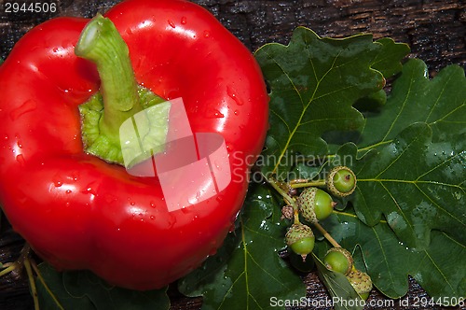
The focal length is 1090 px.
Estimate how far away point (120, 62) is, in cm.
34.4
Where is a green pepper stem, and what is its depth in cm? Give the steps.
Position in the image: (110, 73)
Endpoints: (97, 15), (116, 140)
Apparent span = √((116 - 97)² + (140 - 15)²) = 126 px
Real span ≈ 4.0 cm
Distance from the camera = focal length × real span / apparent span = 1090 × 4.0 / 126 = 34.6 cm
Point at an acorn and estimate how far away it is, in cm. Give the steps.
Position in the image: (315, 204)
Endpoints: (298, 197), (332, 211)
Apparent span = √((332 - 298)² + (211 - 197)²) = 37 px
Real span ≈ 1.3 cm
Distance from the camera = focal length × real span / apparent span = 1090 × 1.3 / 37 = 38.3 cm
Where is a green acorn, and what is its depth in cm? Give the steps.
Position in the image: (300, 239)
Endpoints: (294, 224), (305, 260)
Apparent span = √((305 - 294)² + (260 - 224)²) = 38 px
Real span ≈ 1.3 cm
Distance from the camera = focal length × real span / apparent span = 1090 × 1.3 / 38 = 37.3 cm
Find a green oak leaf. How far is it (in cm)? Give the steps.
Position in the image: (319, 89)
Endpoints: (263, 171), (371, 36)
Apparent span = √((371 - 263)² + (171 - 36)²) = 173 px
Real span ≈ 6.2 cm
Distance from the camera = focal length × real span / apparent span = 1090 × 6.2 / 173 = 39.1 cm
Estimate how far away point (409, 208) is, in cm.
40.0
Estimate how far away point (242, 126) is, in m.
0.357
